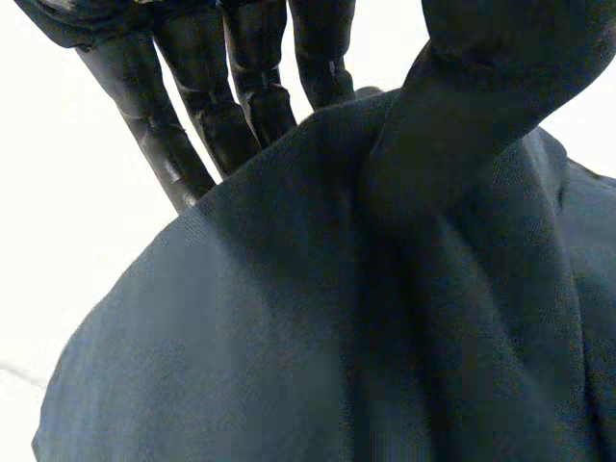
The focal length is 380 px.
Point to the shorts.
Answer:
[289, 338]

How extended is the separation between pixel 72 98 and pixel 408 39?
1.658 ft

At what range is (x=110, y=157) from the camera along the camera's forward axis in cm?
51.3

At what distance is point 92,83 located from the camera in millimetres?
493

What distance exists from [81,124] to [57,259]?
0.611ft

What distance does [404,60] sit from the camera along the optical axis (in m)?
0.613

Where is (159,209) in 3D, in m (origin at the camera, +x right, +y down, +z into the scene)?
(-0.216, -0.036, 0.544)

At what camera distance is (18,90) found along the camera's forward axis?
46.9 cm

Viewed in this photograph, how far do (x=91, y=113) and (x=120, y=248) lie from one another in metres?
0.187

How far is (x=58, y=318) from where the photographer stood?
1.734ft

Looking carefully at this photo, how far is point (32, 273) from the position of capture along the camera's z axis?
1.671 feet

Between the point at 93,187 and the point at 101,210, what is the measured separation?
3.3 cm

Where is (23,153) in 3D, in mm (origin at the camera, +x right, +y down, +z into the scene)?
(-368, -104, 482)

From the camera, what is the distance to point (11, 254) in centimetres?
49.8

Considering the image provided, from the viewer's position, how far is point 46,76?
475 millimetres
